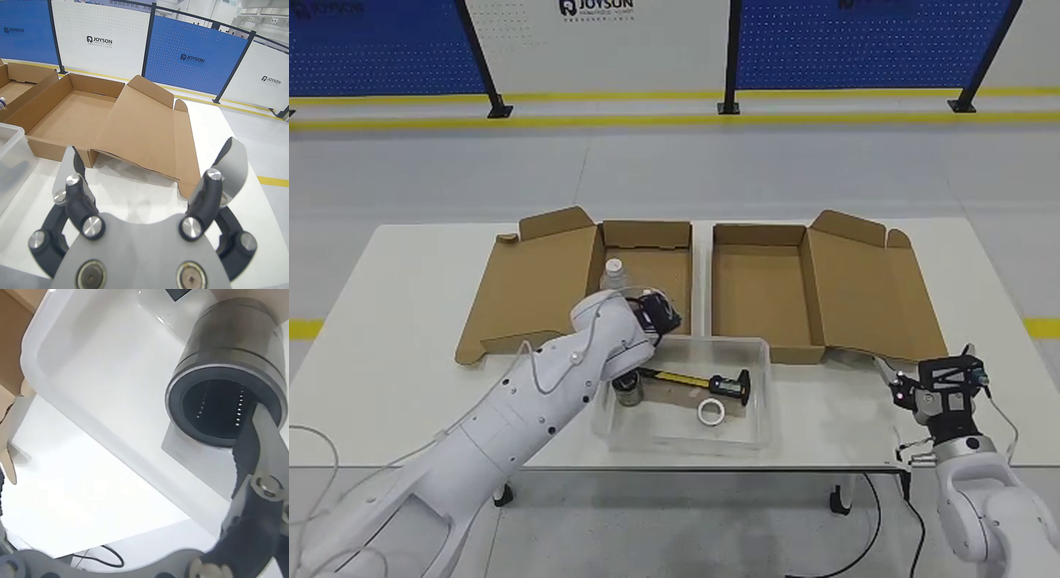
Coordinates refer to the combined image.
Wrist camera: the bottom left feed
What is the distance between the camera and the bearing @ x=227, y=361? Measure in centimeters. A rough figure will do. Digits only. 12
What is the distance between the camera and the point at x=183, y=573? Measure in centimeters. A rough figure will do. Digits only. 7
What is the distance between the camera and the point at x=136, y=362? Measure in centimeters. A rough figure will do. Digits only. 21
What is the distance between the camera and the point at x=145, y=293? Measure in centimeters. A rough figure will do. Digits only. 17
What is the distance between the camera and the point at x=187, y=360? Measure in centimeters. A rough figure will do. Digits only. 13
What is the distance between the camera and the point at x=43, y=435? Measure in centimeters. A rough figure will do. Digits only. 32
